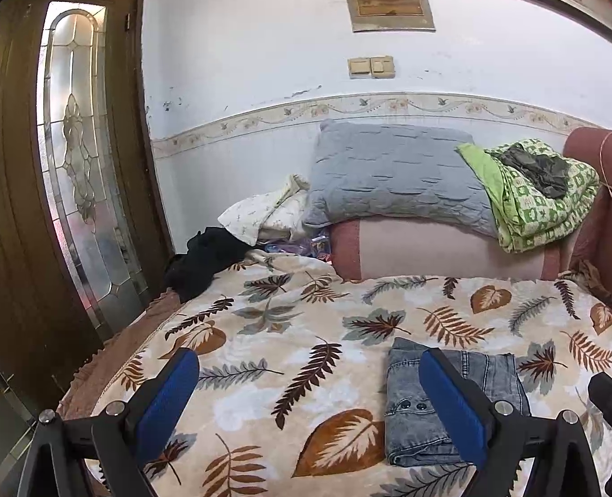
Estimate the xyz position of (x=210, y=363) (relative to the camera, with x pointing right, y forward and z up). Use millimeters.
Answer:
(-195, 498, -231)

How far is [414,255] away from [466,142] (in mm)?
448

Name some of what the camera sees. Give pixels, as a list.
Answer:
- glass door panel (80, 154)

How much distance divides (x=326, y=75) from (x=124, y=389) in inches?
45.82

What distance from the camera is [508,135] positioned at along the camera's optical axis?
2.563 feet

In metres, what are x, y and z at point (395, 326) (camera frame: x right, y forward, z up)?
(0.199, 0.568, -0.171)

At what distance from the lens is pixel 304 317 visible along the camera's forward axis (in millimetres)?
637

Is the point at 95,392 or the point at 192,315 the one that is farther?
the point at 192,315

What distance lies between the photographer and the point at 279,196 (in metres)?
0.92

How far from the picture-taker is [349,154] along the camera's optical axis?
839 millimetres

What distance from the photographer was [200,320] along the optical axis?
0.66m

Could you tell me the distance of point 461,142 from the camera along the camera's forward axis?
2.501ft

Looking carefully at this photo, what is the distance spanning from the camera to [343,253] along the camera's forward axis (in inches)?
33.16

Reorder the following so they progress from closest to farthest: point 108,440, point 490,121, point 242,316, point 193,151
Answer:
point 108,440 < point 242,316 < point 490,121 < point 193,151

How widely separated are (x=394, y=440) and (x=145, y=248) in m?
1.26

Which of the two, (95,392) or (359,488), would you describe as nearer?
(359,488)

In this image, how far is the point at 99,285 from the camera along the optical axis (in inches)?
34.68

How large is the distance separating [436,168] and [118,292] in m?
1.29
